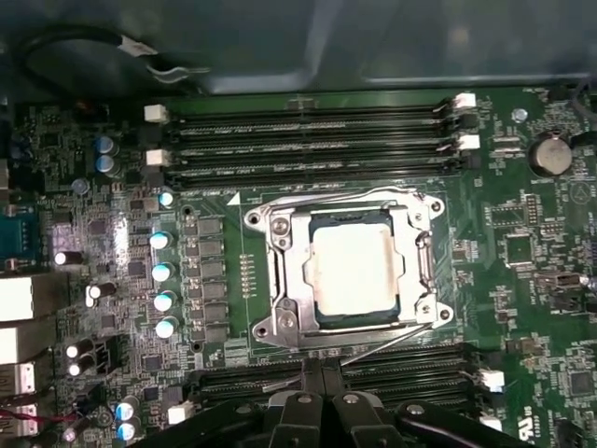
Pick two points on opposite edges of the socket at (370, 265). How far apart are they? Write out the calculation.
True span ≈ 8.3 cm
Opposite edges: (268, 274), (432, 261)
Span in the image = sqrt((432 - 268)^2 + (274 - 261)^2) = 165 px
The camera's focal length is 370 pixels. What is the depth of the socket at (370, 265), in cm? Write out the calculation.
Depth = focal length * true span / span in the image = 370 * 8.3 / 165 = 18.6 cm
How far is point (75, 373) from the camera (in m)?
0.16
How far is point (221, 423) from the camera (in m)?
0.10
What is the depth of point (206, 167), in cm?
18.2
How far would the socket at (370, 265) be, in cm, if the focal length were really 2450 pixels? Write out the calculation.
Depth = focal length * true span / span in the image = 2450 * 8.3 / 165 = 123.2 cm
